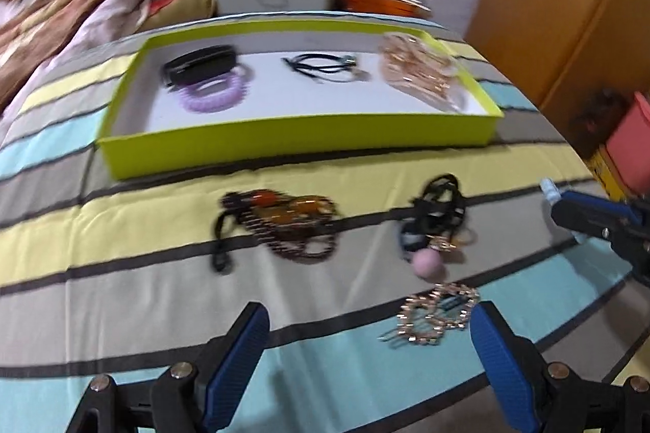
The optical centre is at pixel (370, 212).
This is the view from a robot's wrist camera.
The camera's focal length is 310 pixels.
With the camera at the origin and axes x right, y down, z forward, what are the coordinates of the pink ball in metres?
=> 0.030, 0.021, 0.155
